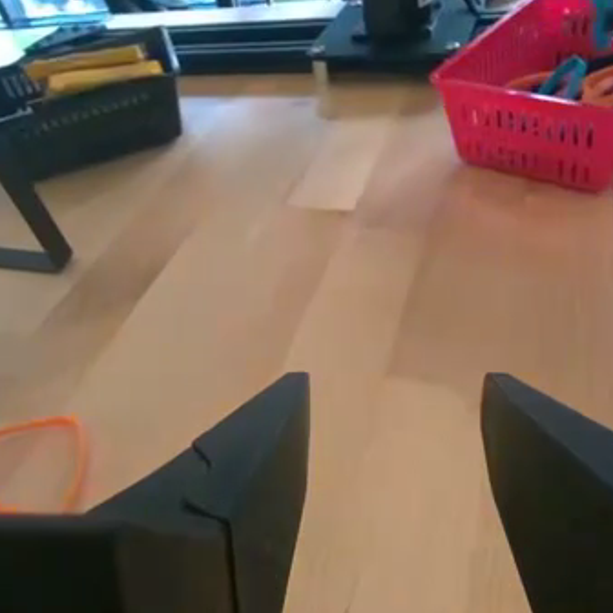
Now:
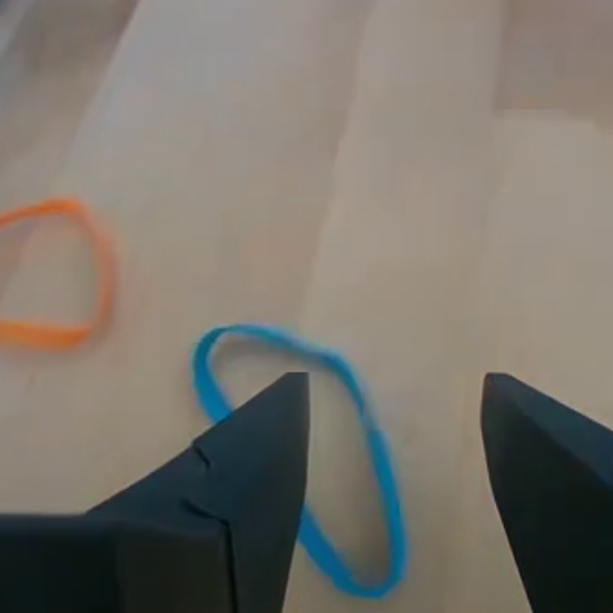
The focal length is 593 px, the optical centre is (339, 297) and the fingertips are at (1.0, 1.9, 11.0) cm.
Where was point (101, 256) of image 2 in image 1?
[80, 460]
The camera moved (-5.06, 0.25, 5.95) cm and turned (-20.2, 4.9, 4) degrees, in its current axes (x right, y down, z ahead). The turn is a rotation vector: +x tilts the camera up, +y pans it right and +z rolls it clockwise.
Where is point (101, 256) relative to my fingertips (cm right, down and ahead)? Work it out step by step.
Match in image 1: (80, 460)
Lens distortion: small
Corrected for the turn = (80, 460) rotated by (20.2, -4.9, -4) degrees = (33, 269)
Shift in x = 33 - 101 = -68 px
Pixels from centre = 33 - 339 = -306 px
Depth = (focal length * move right - pixels from centre * move ahead) / shift = (593 * (-5.06) - (-306) * 5.95) / (-68) = (-3000.58 - (-1820.7)) / (-68) = -1179.88 / (-68) = 17.4 cm
Right of the camera = (x - centre x) * depth / focal length = (101 - 339) * 17.4 / 593 = -7.0 cm
Down from the camera = (y - centre y) * depth / focal length = (256 - 297) * 17.4 / 593 = -1.2 cm
Offset = (right, down, depth) - fingertips = (-7.0, -1.2, 17.4) - (1.0, 1.9, 11.0) = (-8.0, -3.1, 6.4) cm
Between the fingers? no
